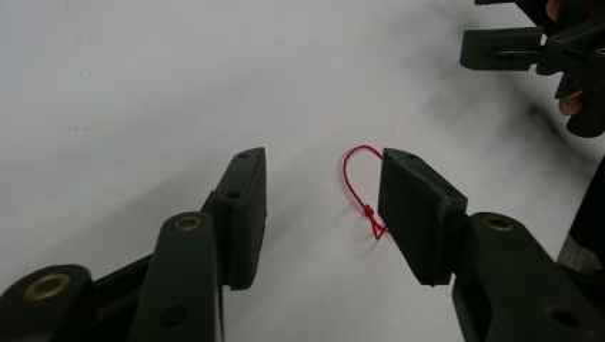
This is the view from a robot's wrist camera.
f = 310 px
depth to pixel (488, 109): 25 centimetres.
closer to viewer pixel (540, 59) vs pixel (229, 121): Pixel (229, 121).
depth of pixel (580, 121): 25 centimetres.
depth reading for pixel (510, 245): 7 centimetres.
pixel (274, 170) depth from viewpoint: 15 centimetres.
depth reading for pixel (231, 121): 15 centimetres.
